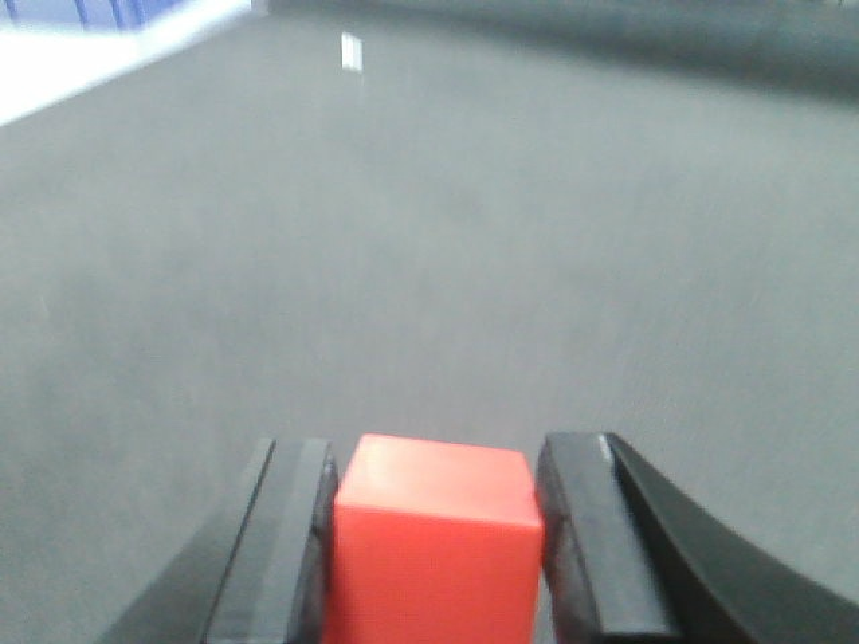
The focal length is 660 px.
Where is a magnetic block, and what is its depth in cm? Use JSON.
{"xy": [436, 538], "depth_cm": 9.9}
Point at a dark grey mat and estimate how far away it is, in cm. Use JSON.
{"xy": [443, 242], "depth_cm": 56.6}
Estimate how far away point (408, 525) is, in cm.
9.9
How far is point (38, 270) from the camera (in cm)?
53.3
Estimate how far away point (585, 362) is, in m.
0.453
